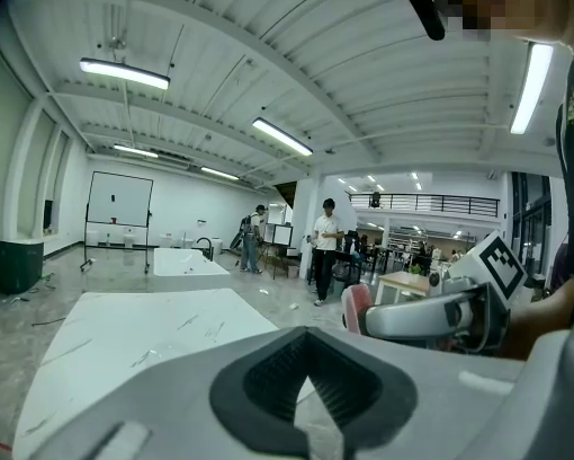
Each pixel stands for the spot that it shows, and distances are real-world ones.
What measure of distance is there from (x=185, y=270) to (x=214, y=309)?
2438 millimetres

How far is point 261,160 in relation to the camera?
15.083 feet

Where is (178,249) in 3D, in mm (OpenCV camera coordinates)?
(-1829, 309, 2623)

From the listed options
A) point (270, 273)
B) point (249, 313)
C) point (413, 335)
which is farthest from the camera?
point (270, 273)

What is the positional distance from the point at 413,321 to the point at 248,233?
158.75 inches

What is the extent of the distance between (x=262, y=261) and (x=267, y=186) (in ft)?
7.69

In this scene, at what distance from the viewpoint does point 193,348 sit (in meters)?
0.38

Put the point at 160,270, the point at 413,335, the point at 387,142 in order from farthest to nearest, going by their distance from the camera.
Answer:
the point at 387,142 → the point at 160,270 → the point at 413,335

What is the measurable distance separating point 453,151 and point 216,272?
396.5cm

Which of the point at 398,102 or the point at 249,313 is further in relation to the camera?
the point at 398,102

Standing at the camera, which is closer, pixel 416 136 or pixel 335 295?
pixel 416 136

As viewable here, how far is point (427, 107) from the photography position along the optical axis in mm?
1490

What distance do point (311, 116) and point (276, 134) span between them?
2.025 ft

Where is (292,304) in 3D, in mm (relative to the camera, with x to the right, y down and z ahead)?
(65, 1154, 2468)

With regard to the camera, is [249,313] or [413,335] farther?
[249,313]

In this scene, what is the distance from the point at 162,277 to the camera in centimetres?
135.5

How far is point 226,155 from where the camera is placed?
447.9 cm

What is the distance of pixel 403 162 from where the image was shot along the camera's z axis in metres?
2.55

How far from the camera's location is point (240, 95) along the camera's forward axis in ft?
6.92

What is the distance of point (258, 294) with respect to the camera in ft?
8.99

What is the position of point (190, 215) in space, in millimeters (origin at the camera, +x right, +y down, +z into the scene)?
(-3042, -466, 5068)

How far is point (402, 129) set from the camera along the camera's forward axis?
196.4 centimetres

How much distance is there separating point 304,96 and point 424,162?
88.57 inches
